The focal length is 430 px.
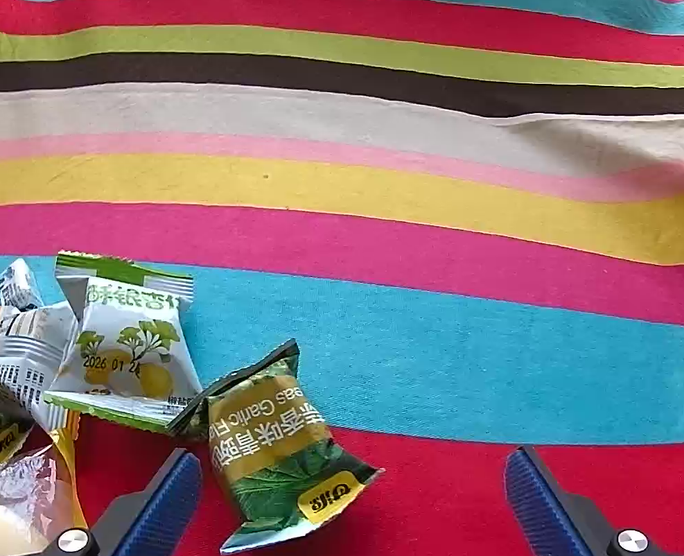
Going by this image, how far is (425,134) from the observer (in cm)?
26.8

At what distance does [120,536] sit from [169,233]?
16.3 centimetres

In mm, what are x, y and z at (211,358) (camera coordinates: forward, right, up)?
(158, -51, -30)

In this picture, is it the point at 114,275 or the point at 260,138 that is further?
the point at 260,138

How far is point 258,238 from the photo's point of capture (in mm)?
202

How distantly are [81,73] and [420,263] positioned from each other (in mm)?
344

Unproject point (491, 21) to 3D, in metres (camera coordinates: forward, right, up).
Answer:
(0.331, 0.135, 0.246)

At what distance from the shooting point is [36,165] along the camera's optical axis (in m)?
0.249

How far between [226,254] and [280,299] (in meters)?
0.039

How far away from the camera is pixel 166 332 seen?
0.136 m

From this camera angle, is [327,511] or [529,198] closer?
[327,511]

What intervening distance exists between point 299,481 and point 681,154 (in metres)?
0.288

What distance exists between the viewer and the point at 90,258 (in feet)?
0.474

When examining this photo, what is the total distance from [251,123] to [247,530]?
246 millimetres

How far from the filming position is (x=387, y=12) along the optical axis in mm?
342

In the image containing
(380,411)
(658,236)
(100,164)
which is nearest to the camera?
(380,411)

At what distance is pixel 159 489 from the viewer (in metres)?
0.085

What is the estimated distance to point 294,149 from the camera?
9.93 inches

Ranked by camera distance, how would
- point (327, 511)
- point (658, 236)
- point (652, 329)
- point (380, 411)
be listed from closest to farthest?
point (327, 511) < point (380, 411) < point (652, 329) < point (658, 236)

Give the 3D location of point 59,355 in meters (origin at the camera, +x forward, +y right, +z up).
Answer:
(0.135, -0.108, -0.025)

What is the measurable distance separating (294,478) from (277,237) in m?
0.122

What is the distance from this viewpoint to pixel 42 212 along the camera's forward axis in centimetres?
22.1

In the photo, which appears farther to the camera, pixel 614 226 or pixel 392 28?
pixel 392 28
